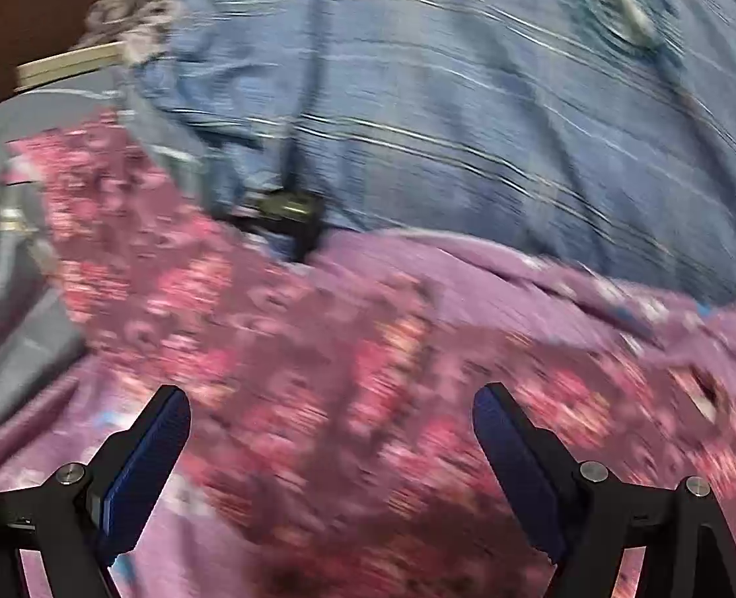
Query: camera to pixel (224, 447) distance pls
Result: 19.4 cm
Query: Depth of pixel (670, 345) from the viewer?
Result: 28.2 cm
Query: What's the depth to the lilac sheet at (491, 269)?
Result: 31.2 cm
